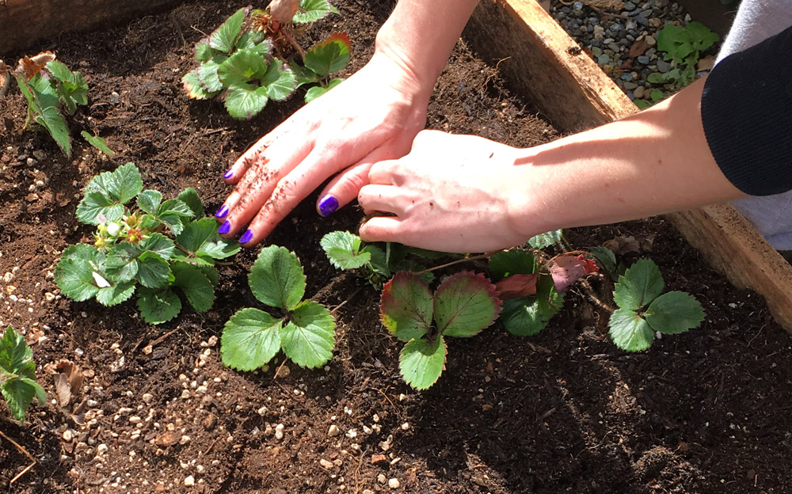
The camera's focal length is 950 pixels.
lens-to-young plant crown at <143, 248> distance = 29.9 in.
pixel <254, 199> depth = 31.9 in.
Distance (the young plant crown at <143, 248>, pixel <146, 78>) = 8.8 in.
